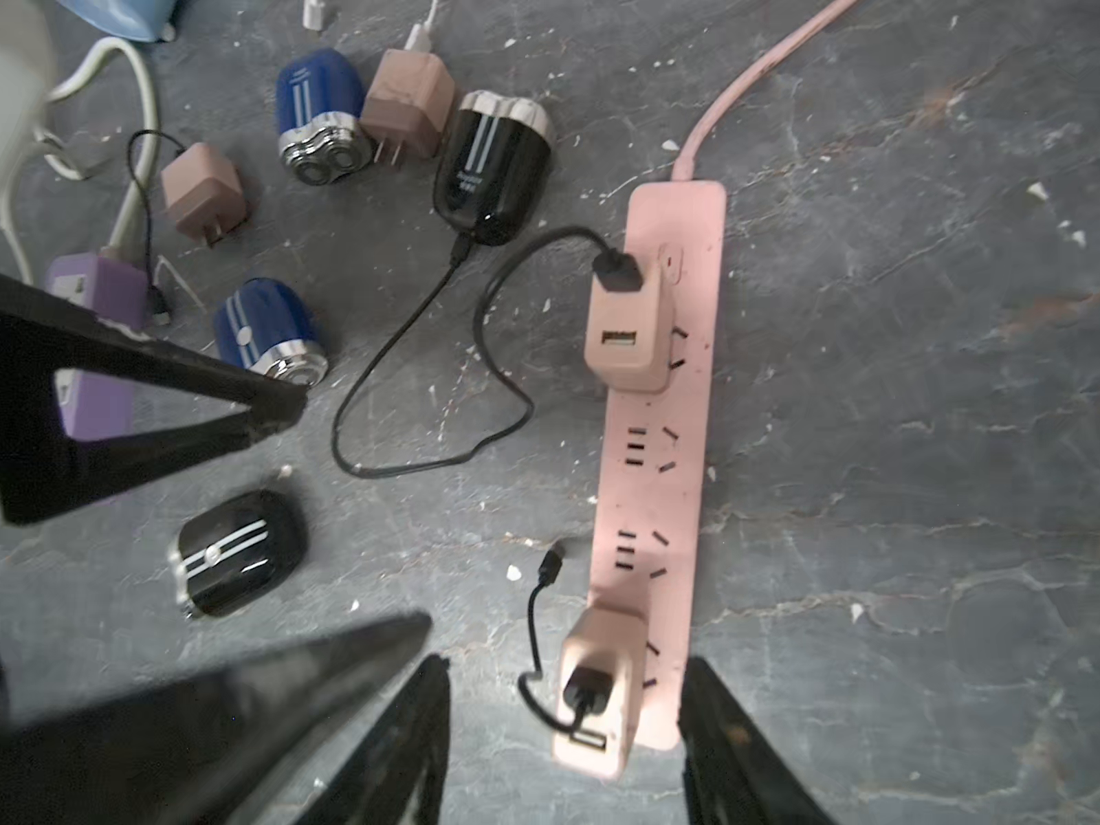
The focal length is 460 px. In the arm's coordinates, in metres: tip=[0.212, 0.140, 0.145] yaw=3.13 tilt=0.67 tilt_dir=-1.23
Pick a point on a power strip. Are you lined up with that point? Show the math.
Power strip: at (651, 471)
Going straight down, the gripper lands at: (639, 582)
Error right in the image ≈ 0.006 m
Error up in the image ≈ 0.044 m
Image right, in the arm's axes = (cos(yaw), sin(yaw)) = (cos(3.13), sin(3.13)) = (-1.000, 0.012)
Image up, in the arm's axes = (-sin(yaw), cos(yaw)) = (-0.012, -1.000)
Move = error right · image right + error up · image up = 0.006 · (-1.000, 0.012) + 0.044 · (-0.012, -1.000) = (-0.007, -0.044) m
Goal = tip + move = (0.212, 0.140) + (-0.007, -0.044) = (0.205, 0.096) m
Distance to move = √((-0.007)² + (-0.044)²) = 0.045 m
Lined up (within 0.02 m)? 0.045 ≥ 0.02, so no
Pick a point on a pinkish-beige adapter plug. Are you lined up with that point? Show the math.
Pinkish-beige adapter plug: at (202, 184)
Going straight down, the gripper lands at: (639, 582)
Error right in the image ≈ -0.272 m
Error up in the image ≈ 0.214 m
Image right, in the arm's axes = (cos(yaw), sin(yaw)) = (cos(3.13), sin(3.13)) = (-1.000, 0.012)
Image up, in the arm's axes = (-sin(yaw), cos(yaw)) = (-0.012, -1.000)
Move = error right · image right + error up · image up = -0.272 · (-1.000, 0.012) + 0.214 · (-0.012, -1.000) = (0.269, -0.217) m
Goal = tip + move = (0.212, 0.140) + (0.269, -0.217) = (0.481, -0.077) m
Distance to move = √(0.269² + (-0.217)²) = 0.346 m
Lined up (within 0.02 m)? 0.346 ≥ 0.02, so no
